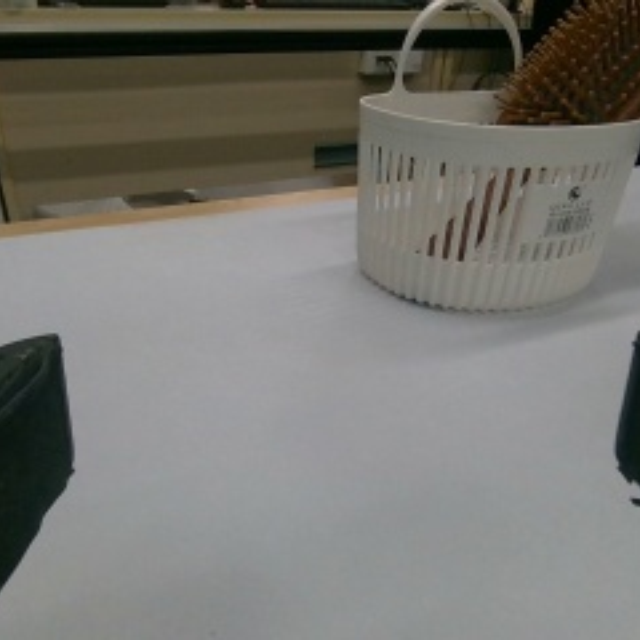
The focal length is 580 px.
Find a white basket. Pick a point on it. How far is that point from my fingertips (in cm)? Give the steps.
Where the fingertips would meet: pixel (330, 358), depth: about 11.4 cm
White basket: pixel (489, 198), depth: about 28.5 cm
Ahead = object depth - fingertip depth = 28.5 - 11.4 = 17.1 cm
Right of the fingertips: about 9.3 cm
Down from the fingertips: about -6.7 cm
Total distance = sqrt(ahead^2 + right^2 + down^2) = sqrt(17.1^2 + 9.3^2 + (-6.7)^2) = 20.6 cm
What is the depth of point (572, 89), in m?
0.326
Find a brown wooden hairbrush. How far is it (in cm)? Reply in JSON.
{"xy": [606, 60], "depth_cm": 32.3}
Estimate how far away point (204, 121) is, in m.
1.451
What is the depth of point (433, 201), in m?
0.296
